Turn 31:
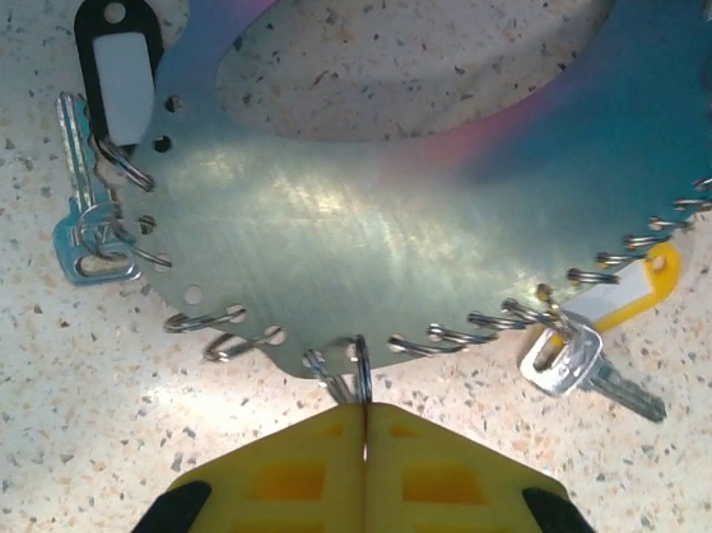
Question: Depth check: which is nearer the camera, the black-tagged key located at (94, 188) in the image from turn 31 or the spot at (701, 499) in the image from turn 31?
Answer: the black-tagged key located at (94, 188) in the image from turn 31

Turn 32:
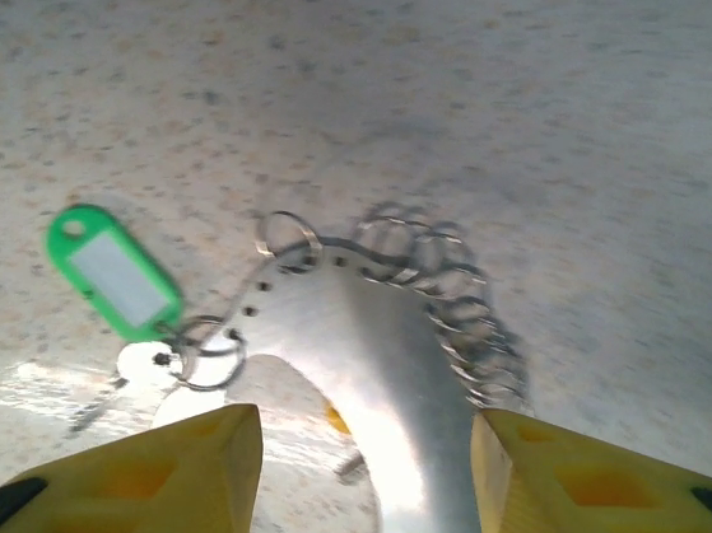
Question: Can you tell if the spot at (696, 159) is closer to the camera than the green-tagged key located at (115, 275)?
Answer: no

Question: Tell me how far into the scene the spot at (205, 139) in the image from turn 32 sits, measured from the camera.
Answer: ~6.1 in

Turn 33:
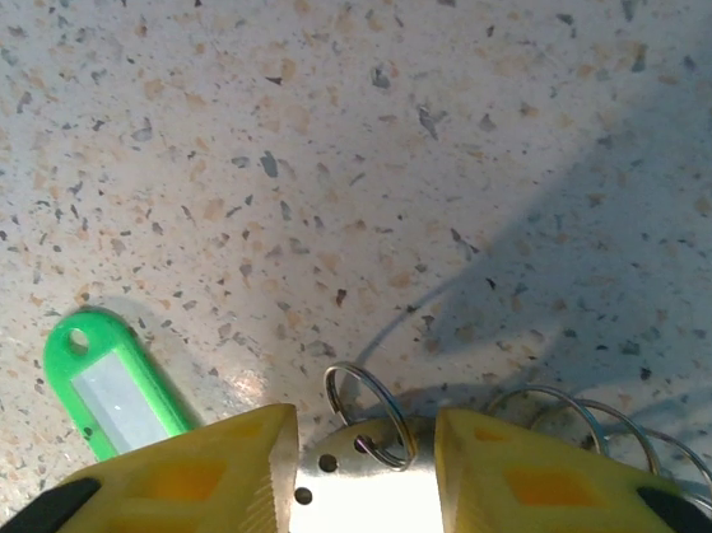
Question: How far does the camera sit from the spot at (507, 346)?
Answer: ~3.8 in

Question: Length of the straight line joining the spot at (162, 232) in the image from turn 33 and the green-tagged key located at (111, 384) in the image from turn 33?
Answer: ~1.4 in

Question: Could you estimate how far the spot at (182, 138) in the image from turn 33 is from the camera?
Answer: ~3.9 in

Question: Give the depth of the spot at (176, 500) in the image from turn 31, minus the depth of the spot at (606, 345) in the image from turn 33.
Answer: -1.3 in

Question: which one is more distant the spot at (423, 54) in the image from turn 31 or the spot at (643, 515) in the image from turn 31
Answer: the spot at (643, 515) in the image from turn 31

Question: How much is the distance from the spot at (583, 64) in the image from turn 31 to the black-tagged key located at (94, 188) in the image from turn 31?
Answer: ~5.7 in

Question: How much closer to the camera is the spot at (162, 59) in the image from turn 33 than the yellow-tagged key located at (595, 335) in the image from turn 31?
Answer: 2.3 in

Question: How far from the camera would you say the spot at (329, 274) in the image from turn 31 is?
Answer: ~5.6 in

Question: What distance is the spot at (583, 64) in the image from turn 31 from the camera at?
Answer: ~5.6 in

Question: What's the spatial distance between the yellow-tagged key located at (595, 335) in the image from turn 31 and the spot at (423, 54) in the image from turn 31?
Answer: ~4.0 in

